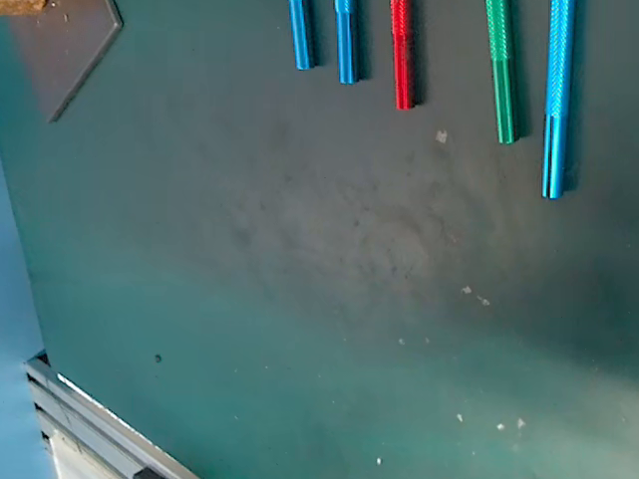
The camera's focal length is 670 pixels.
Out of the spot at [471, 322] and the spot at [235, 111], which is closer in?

The spot at [471, 322] is nearer the lens.

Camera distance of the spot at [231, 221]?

It's about 38.4 centimetres away.

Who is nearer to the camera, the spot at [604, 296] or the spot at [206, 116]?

That's the spot at [604, 296].

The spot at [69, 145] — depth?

Roughly 51.7 centimetres.

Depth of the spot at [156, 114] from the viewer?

Close to 41.6 centimetres.

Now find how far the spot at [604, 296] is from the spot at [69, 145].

Looks like 40.1 centimetres.

